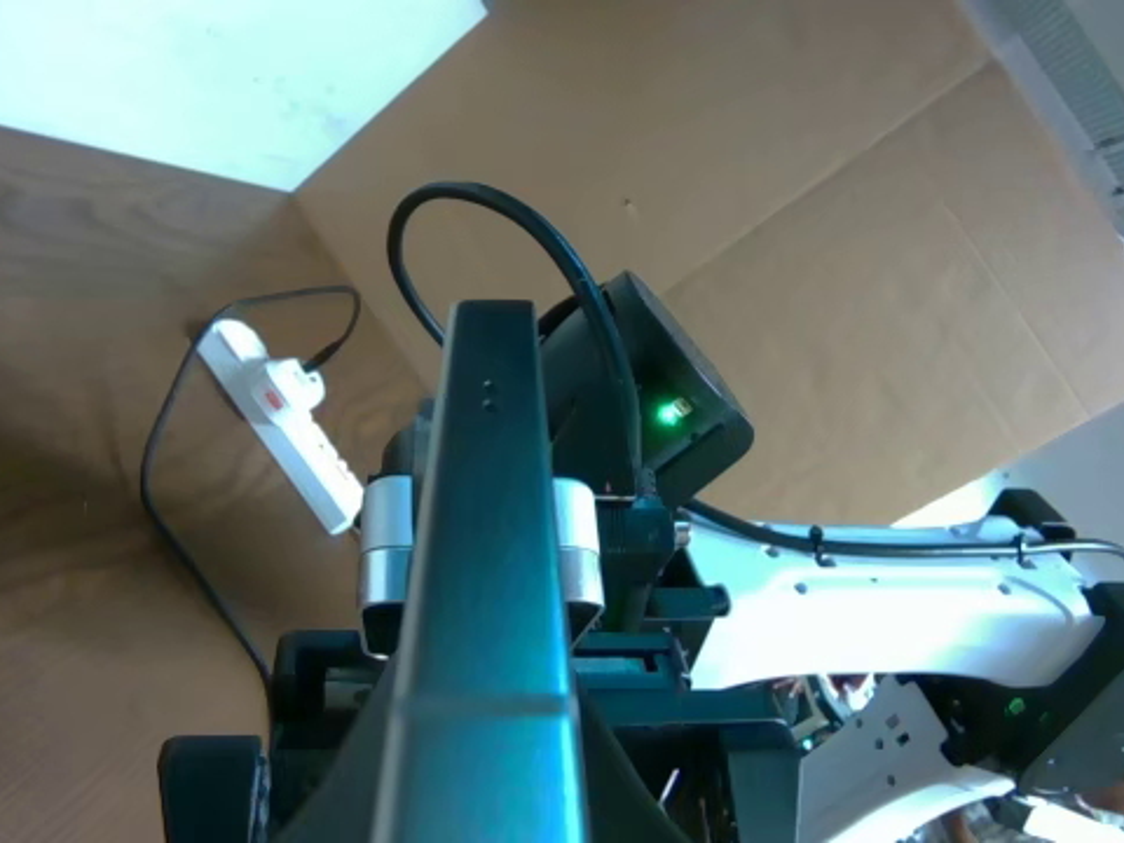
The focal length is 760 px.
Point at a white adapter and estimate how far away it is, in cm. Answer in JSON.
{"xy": [272, 387], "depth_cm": 63.4}
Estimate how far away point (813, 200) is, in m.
0.921
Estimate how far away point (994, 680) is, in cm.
32.2
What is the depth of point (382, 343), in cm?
104.2
